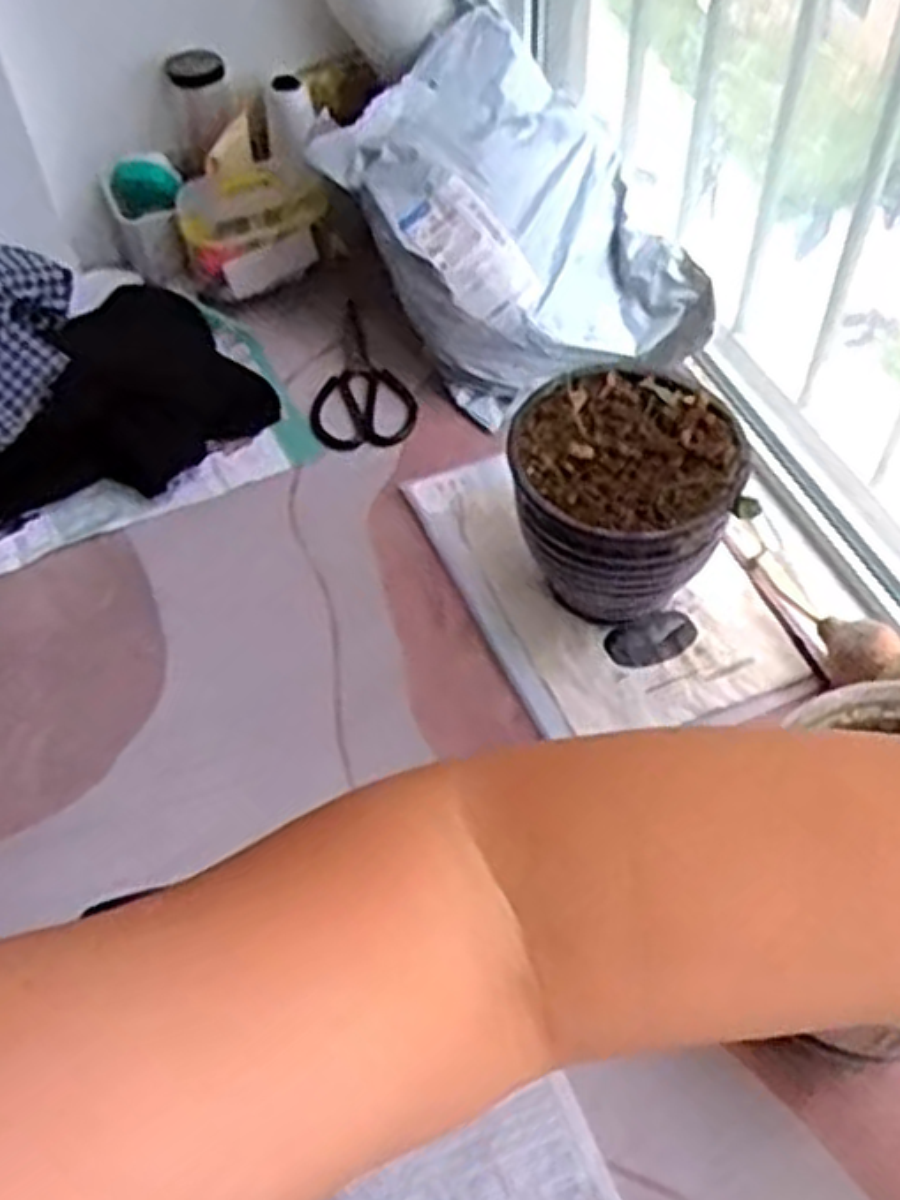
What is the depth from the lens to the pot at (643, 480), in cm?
93.5
